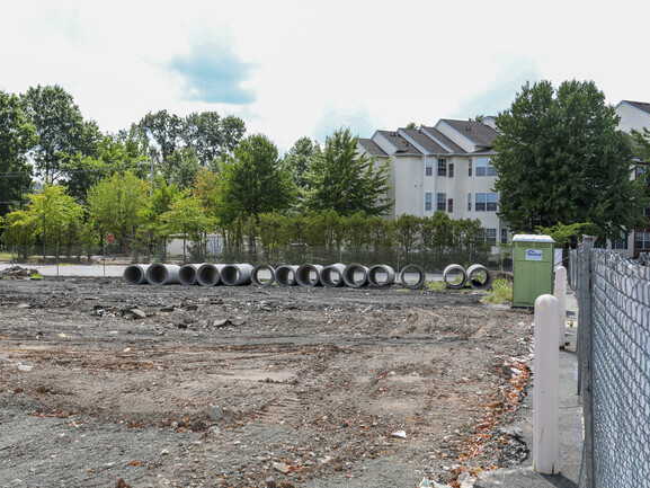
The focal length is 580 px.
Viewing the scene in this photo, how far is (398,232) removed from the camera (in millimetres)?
37335

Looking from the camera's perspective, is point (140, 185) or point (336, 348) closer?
point (336, 348)

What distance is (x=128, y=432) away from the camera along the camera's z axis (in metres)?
6.02

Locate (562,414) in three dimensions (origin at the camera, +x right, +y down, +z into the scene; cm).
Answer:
(266, 191, 648)

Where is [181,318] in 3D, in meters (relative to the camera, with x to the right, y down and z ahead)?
(-3.82, 1.98, 15.70)

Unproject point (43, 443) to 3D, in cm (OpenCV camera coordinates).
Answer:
(-271, 192, 570)

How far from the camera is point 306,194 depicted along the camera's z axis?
167 feet

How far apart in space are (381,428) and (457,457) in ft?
3.22

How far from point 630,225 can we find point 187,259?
3278 cm

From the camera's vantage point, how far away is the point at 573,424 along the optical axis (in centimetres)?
612

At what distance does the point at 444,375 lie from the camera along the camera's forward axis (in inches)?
342

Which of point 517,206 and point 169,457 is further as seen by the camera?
point 517,206

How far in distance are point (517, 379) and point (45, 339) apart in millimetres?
9480

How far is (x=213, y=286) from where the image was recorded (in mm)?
27839

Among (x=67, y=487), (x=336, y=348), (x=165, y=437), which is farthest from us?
(x=336, y=348)

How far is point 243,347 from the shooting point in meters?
11.4

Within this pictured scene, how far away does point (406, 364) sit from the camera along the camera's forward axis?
948 cm

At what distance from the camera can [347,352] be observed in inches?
422

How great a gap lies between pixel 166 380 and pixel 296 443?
3.19 m

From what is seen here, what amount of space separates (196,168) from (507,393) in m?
75.9

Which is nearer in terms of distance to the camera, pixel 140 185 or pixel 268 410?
pixel 268 410

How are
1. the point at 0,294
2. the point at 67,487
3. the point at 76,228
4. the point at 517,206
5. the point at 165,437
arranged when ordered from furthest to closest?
the point at 76,228 → the point at 517,206 → the point at 0,294 → the point at 165,437 → the point at 67,487

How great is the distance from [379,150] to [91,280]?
3108 cm
